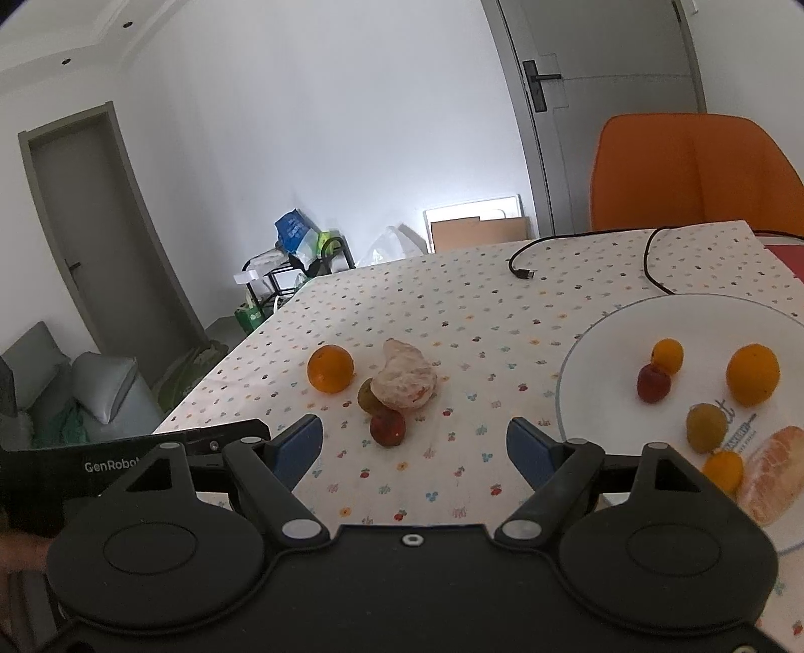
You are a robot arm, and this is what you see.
> If a scanner read the photo column by column starting from the left, which would it reach first: the green fruit @ (707, 425) or the orange @ (330, 368)?
(A) the green fruit
(B) the orange
(B) the orange
> If someone denied that the orange @ (330, 368) is farther from the camera than the green fruit @ (707, 425), would they be right or wrong?
(A) wrong
(B) right
(A) wrong
> In the OpenGL convention, where the camera looks down the negative z axis, which object has a z value nearer to zero, the orange @ (330, 368) or the red fruit @ (654, 382)?
(A) the red fruit
(B) the orange
(A) the red fruit
> Trimming the picture from its right side, which would disappear sooner: the orange @ (330, 368) or the green fruit @ (707, 425)?
(A) the orange
(B) the green fruit
(B) the green fruit
> Does moving the red fruit @ (654, 382) to the image centre require increasing its x-coordinate?
(A) no
(B) yes
(A) no
